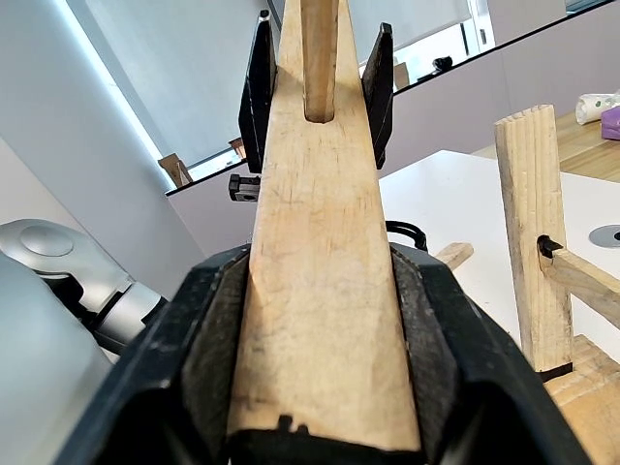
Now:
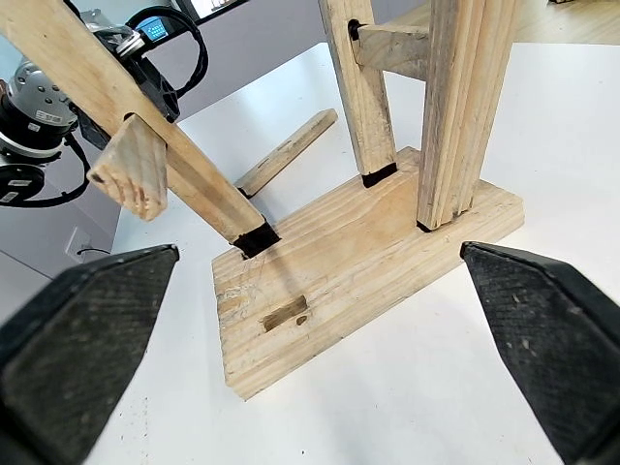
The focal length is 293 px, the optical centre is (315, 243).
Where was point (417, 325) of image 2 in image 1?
out of view
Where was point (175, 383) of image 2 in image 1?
out of view
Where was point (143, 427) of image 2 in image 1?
out of view
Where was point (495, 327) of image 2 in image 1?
on the gripper
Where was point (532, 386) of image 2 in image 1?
on the gripper
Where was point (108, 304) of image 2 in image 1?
on the gripper
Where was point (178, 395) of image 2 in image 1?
out of view
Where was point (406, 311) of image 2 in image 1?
out of view
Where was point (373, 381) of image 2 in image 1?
out of view
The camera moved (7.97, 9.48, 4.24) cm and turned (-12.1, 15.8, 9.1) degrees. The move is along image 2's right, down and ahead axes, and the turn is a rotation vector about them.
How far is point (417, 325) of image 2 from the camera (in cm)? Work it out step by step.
In image 1: out of view, so can't triangulate
Depth by eye ~ 19.1 cm
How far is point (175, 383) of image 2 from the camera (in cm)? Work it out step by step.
In image 1: out of view, so can't triangulate
Depth by eye ~ 23.5 cm
